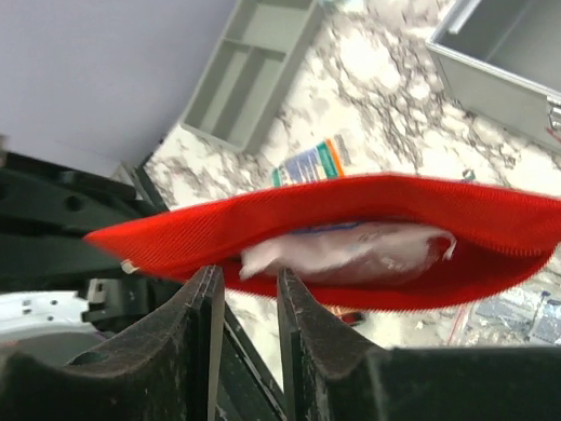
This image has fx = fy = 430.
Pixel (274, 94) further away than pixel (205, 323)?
Yes
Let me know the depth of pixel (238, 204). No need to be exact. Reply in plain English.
It's about 6 inches away.
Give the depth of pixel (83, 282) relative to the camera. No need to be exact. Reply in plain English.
10 inches or so.
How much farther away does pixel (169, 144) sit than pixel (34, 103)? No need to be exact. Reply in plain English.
Looks like 4 inches.
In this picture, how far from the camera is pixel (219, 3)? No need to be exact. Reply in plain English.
It's 26 inches away.
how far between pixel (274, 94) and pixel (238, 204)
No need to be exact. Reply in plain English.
About 18 inches.
